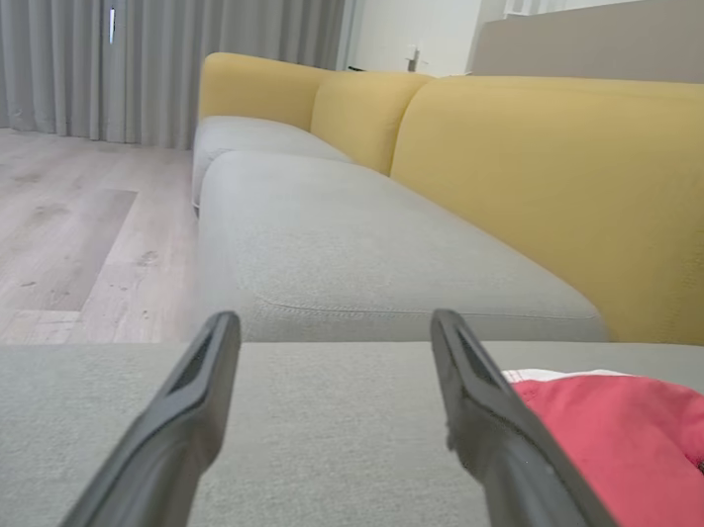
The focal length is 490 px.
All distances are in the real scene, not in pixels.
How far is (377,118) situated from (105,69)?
2.276 meters

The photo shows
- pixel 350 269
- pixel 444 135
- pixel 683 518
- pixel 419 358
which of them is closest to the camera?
pixel 683 518

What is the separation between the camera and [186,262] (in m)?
1.476

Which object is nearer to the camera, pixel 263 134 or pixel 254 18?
pixel 263 134

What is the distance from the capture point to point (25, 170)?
7.177ft

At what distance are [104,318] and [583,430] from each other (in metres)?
1.075

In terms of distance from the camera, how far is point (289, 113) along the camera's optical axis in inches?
105.41

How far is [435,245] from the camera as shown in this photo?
767 mm

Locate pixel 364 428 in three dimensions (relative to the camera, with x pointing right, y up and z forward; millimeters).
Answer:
(8, -100, 288)

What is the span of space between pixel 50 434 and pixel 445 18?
7.066 ft

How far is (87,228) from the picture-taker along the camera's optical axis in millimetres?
1611

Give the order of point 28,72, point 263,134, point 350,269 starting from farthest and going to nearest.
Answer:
point 28,72 → point 263,134 → point 350,269

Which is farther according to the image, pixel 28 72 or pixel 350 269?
pixel 28 72

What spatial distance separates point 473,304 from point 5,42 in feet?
11.509

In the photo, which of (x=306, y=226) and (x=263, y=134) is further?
(x=263, y=134)

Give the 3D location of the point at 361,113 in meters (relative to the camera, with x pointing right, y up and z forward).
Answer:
(0.038, 0.586, 1.927)

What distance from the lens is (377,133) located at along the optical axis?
1752 mm

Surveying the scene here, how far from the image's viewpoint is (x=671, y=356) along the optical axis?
1.769ft

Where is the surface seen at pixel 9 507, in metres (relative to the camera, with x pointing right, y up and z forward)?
(-0.148, -0.105, 0.194)

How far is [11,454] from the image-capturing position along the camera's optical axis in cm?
22.3

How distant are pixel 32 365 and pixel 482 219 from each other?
979mm

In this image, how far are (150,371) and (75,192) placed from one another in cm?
199.6

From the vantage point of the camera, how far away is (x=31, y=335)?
3.146ft
